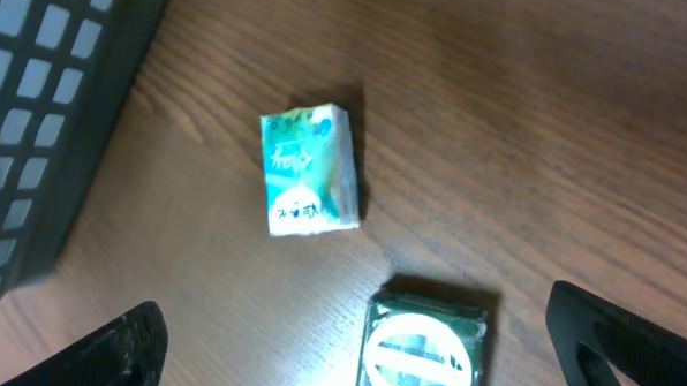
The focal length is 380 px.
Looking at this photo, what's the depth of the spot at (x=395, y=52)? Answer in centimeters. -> 23.1 cm
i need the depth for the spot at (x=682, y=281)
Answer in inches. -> 6.9 in
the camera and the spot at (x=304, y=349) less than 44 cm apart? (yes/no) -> Yes
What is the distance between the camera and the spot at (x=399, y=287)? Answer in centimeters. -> 22.8 cm
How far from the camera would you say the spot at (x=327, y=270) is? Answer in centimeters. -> 24.6 cm
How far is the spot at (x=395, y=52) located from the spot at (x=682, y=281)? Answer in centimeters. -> 19.1 cm
